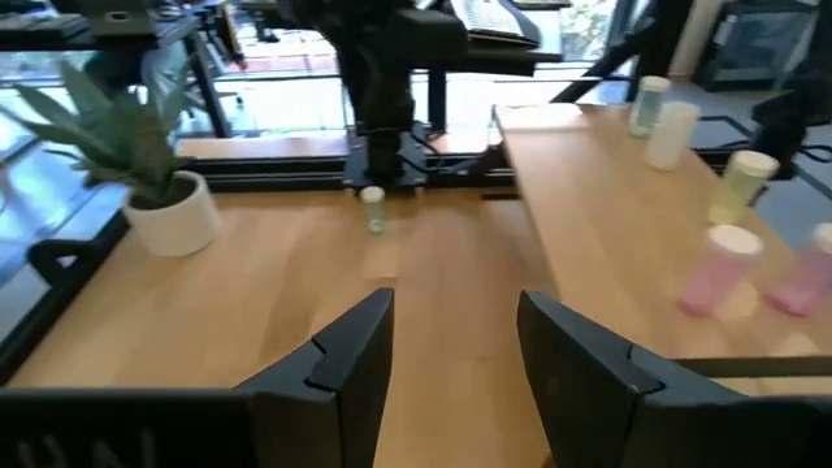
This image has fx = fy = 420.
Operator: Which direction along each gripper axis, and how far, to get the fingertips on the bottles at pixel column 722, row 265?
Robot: right 172 mm, then down 46 mm, then forward 135 mm
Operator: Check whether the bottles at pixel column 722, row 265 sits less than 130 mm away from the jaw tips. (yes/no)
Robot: no
